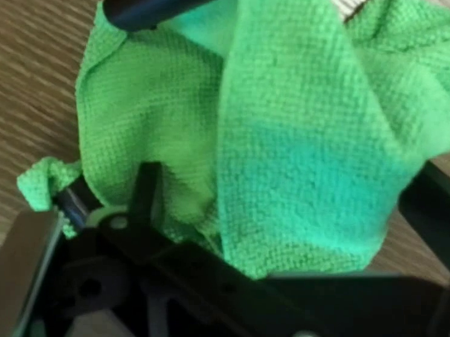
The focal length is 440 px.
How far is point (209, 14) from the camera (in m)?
0.143
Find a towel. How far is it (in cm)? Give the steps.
Pixel: (290, 107)
Opposite edges: (93, 29), (411, 178)
Size in the image = √((411 − 93)² + (178 − 29)²) = 351 px
Real size ≈ 10.8 cm
Depth = focal length × real size / size in the image = 440 × 10.8 / 351 = 13.5 cm
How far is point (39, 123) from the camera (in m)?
0.160
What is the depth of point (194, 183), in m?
0.154
